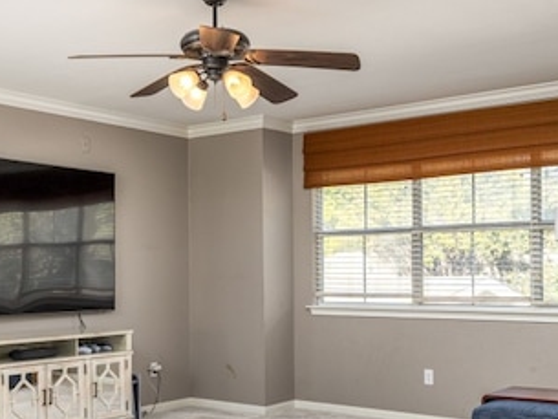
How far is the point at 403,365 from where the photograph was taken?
19.6ft

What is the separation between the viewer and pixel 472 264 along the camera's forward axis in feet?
19.0

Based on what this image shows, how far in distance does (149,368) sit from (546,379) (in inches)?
117

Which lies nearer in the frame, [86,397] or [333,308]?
[86,397]

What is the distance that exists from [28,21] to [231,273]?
3025mm

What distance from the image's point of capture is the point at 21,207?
5.36 metres

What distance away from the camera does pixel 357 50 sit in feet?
15.0

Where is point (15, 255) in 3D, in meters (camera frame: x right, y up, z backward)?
(-1.77, -0.31, -5.30)

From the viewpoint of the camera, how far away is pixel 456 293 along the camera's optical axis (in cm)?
584

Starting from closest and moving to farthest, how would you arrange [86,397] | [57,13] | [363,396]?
[57,13], [86,397], [363,396]

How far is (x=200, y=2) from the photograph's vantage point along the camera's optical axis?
3744mm

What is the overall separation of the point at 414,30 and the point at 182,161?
9.83ft

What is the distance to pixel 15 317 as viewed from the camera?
5.36m

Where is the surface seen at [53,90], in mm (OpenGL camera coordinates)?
(-1524, 799, -5429)

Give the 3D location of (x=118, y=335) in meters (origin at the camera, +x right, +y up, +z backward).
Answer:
(-1.15, -0.90, -5.61)

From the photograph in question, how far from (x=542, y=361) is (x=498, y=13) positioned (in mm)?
2496

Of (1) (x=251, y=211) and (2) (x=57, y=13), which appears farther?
(1) (x=251, y=211)

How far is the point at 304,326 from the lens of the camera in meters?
6.50

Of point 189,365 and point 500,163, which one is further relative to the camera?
point 189,365

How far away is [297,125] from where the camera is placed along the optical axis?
6621 mm

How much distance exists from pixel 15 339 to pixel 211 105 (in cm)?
218

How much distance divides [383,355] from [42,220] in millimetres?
2704

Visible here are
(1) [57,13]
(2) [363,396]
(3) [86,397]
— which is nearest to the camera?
(1) [57,13]
